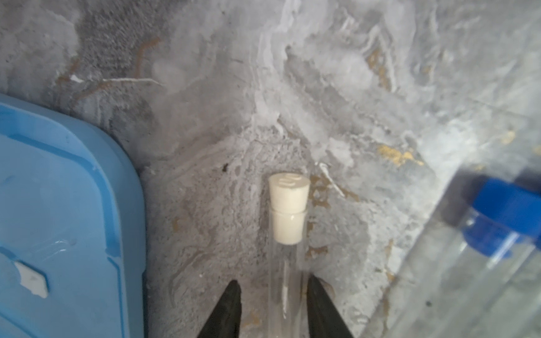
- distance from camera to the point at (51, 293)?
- ~5.8 inches
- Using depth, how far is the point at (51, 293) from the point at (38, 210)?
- ~2.6 inches
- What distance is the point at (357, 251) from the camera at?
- ~3.3 inches
